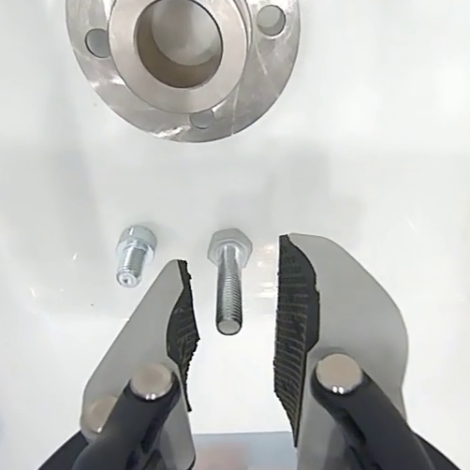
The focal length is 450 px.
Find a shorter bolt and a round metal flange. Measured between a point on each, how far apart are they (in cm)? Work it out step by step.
Shorter bolt: at (134, 251), depth ~ 14.6 cm
Round metal flange: at (181, 41), depth ~ 9.9 cm
Offset across the image ~ 5.1 cm
Depth offset = 14.6 - 9.9 = 4.7 cm
Straight-line distance = sqrt(offset across the image**2 + depth offset**2) = sqrt(5.1**2 + 4.7**2) = 6.9 cm
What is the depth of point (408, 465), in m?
0.071
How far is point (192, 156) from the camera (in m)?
0.135
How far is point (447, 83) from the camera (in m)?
0.125
